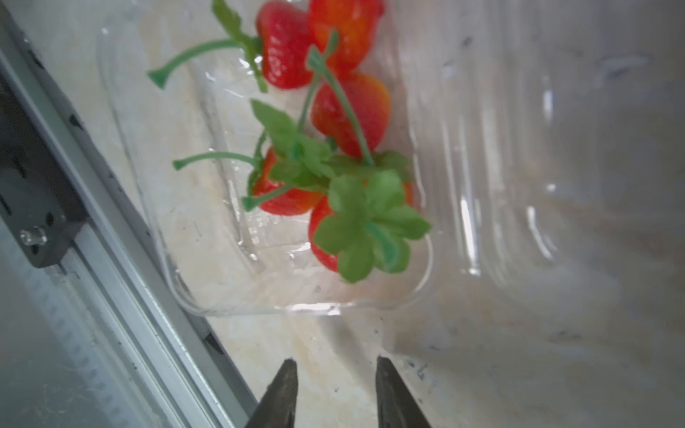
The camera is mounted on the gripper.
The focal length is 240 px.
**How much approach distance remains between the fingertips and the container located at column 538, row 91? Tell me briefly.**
Around 1.2 centimeters to go.

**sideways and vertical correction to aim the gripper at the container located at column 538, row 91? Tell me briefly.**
That's 5.4 centimeters right and 8.9 centimeters up.

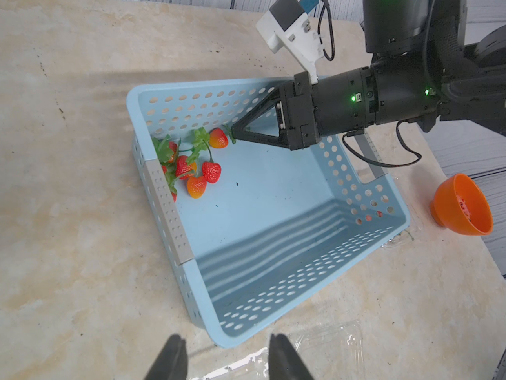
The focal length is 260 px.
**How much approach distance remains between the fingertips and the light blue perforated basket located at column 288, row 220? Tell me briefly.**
Around 22.8 centimeters to go.

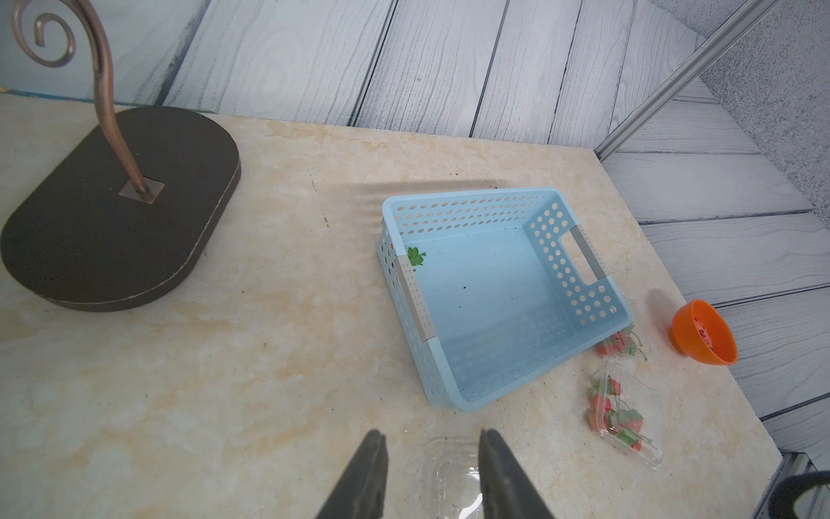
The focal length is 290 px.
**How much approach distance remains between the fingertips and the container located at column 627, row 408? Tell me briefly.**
Around 21.5 centimeters to go.

